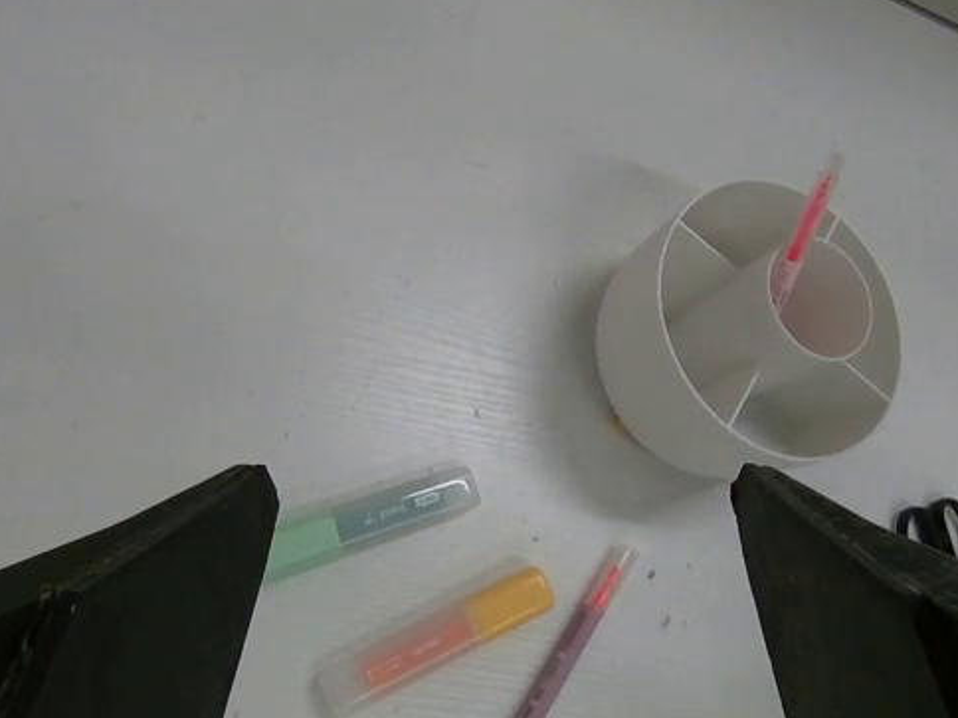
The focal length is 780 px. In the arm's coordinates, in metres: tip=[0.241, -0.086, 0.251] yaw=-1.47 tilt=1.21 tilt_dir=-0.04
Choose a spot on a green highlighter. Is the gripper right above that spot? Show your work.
Green highlighter: pixel (311, 542)
Spot straight below the gripper: (340, 570)
Offset right in the picture ≈ -0.016 m
Offset up in the picture ≈ 0.012 m
Picture right, in the arm's axes = (cos(yaw), sin(yaw)) = (cos(-1.47), sin(-1.47)) = (0.101, -0.995)
Picture up, in the arm's axes = (-sin(yaw), cos(yaw)) = (0.995, 0.101)
Move = offset right × picture right + offset up × picture up = -0.016 × (0.101, -0.995) + 0.012 × (0.995, 0.101) = (0.010, 0.017) m
Goal = tip + move = (0.241, -0.086) + (0.010, 0.017) = (0.251, -0.069) m
Length of the move = √(0.010² + 0.017²) = 0.01972 m
Lined up (within 0.02 m)? 0.01972 < 0.02, so yes
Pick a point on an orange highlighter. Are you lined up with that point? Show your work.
Orange highlighter: pixel (381, 663)
Spot straight below the gripper: (340, 570)
Offset right in the picture ≈ 0.020 m
Offset up in the picture ≈ -0.041 m
Picture right, in the arm's axes = (cos(yaw), sin(yaw)) = (cos(-1.47), sin(-1.47)) = (0.101, -0.995)
Picture up, in the arm's axes = (-sin(yaw), cos(yaw)) = (0.995, 0.101)
Move = offset right × picture right + offset up × picture up = 0.020 × (0.101, -0.995) + (-0.041) × (0.995, 0.101) = (-0.039, -0.024) m
Goal = tip + move = (0.241, -0.086) + (-0.039, -0.024) = (0.202, -0.110) m
Length of the move = √((-0.039)² + (-0.024)²) = 0.046 m
Lined up (within 0.02 m)? 0.046 ≥ 0.02, so no
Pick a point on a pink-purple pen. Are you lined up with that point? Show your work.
Pink-purple pen: pixel (618, 562)
Spot straight below the gripper: (340, 570)
Offset right in the picture ≈ 0.145 m
Offset up in the picture ≈ 0.007 m
Picture right, in the arm's axes = (cos(yaw), sin(yaw)) = (cos(-1.47), sin(-1.47)) = (0.101, -0.995)
Picture up, in the arm's axes = (-sin(yaw), cos(yaw)) = (0.995, 0.101)
Move = offset right × picture right + offset up × picture up = 0.145 × (0.101, -0.995) + 0.007 × (0.995, 0.101) = (0.022, -0.144) m
Goal = tip + move = (0.241, -0.086) + (0.022, -0.144) = (0.263, -0.230) m
Length of the move = √(0.022² + (-0.144)²) = 0.146 m
Lined up (within 0.02 m)? 0.146 ≥ 0.02, so no
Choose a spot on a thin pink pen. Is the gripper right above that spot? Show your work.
Thin pink pen: pixel (776, 295)
Spot straight below the gripper: (340, 570)
Offset right in the picture ≈ 0.184 m
Offset up in the picture ≈ 0.126 m
Picture right, in the arm's axes = (cos(yaw), sin(yaw)) = (cos(-1.47), sin(-1.47)) = (0.101, -0.995)
Picture up, in the arm's axes = (-sin(yaw), cos(yaw)) = (0.995, 0.101)
Move = offset right × picture right + offset up × picture up = 0.184 × (0.101, -0.995) + 0.126 × (0.995, 0.101) = (0.144, -0.170) m
Goal = tip + move = (0.241, -0.086) + (0.144, -0.170) = (0.385, -0.256) m
Length of the move = √(0.144² + (-0.170)²) = 0.223 m
Lined up (within 0.02 m)? 0.223 ≥ 0.02, so no
